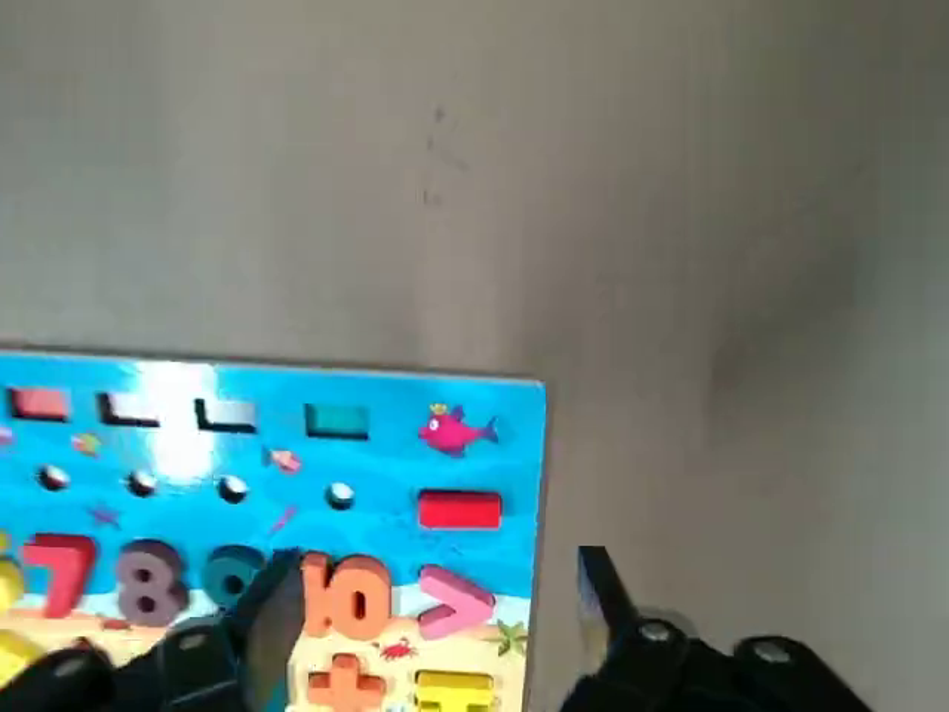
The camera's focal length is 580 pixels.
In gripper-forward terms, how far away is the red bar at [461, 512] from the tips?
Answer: About 6.9 cm
